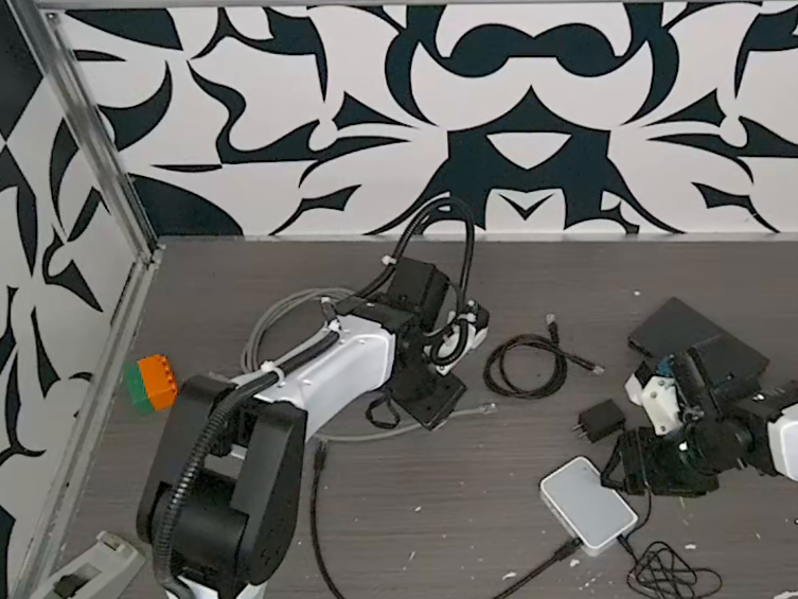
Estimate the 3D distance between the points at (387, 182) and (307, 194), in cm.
12.6
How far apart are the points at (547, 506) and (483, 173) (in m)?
0.501
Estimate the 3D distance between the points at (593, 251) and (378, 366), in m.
0.615
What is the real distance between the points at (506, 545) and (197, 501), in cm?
46.3
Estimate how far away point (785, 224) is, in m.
1.290
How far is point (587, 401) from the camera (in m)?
1.054
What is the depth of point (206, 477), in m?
0.558
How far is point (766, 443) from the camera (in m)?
0.670
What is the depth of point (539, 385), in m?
1.066
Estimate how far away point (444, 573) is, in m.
0.908
